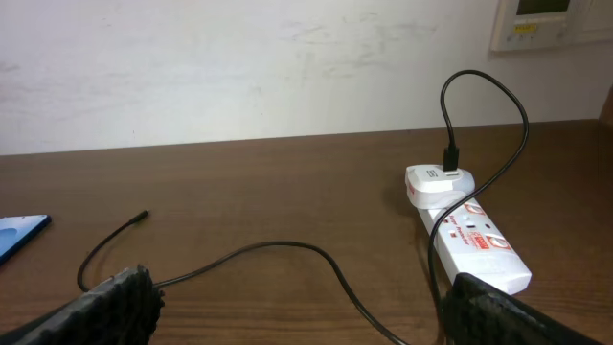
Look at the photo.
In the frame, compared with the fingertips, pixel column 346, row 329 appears lower.
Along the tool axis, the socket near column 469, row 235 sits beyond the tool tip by 7 in.
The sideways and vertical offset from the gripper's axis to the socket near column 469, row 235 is 7 in right and 5 in down.
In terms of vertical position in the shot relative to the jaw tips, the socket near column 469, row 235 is further up.
